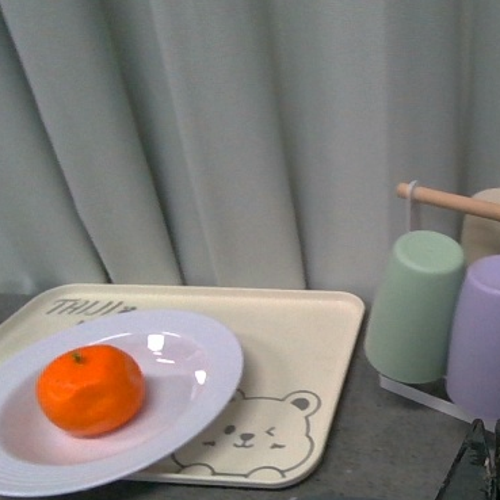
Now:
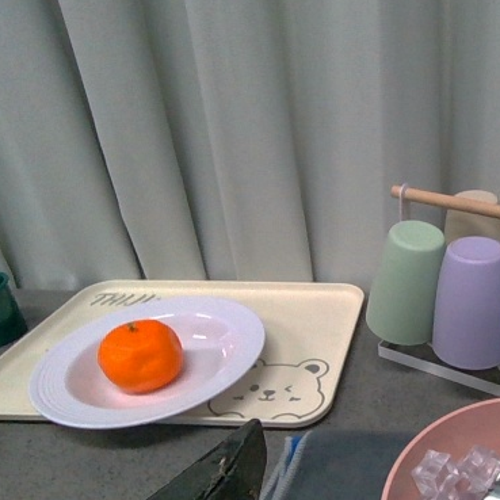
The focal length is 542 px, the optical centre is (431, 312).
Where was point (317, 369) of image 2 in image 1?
[306, 404]
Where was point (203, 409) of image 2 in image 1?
[166, 462]
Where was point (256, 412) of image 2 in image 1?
[230, 464]
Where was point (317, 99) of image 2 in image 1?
[308, 74]
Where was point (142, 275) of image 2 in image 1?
[108, 278]
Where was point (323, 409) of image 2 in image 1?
[311, 462]
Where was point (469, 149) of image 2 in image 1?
[492, 137]
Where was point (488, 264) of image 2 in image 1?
out of view
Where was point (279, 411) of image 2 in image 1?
[258, 463]
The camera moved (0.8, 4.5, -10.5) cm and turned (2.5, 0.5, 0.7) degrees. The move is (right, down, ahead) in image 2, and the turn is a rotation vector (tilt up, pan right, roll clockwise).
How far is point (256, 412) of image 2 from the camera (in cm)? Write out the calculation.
Match in image 1: (230, 464)
Lens distortion: small
Corrected for the turn = (230, 464) rotated by (-2.5, -0.5, -0.7) degrees = (224, 493)
Parallax in y = 493 - 412 = 81 px
Pixels from centre = 493 - 312 = 181 px
Depth = (focal length * move down - pixels from centre * move ahead) / parallax = (542 * 4.5 - 181 * (-10.5)) / 81 = (2439 - (-1900.5)) / 81 = 4339.5 / 81 = 53.6 cm
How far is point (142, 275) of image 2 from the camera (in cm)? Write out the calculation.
Match in image 1: (108, 278)
Lens distortion: small
Corrected for the turn = (108, 278) rotated by (-2.5, -0.5, -0.7) degrees = (102, 306)
Parallax in x = 102 - 142 = -40 px
Pixels from centre = 102 - 431 = -329 px
Depth = (focal length * move right - pixels from centre * move ahead) / parallax = (542 * 0.8 - (-329) * (-10.5)) / (-40) = (433.6 - 3454.5) / (-40) = -3020.9 / (-40) = 75.5 cm
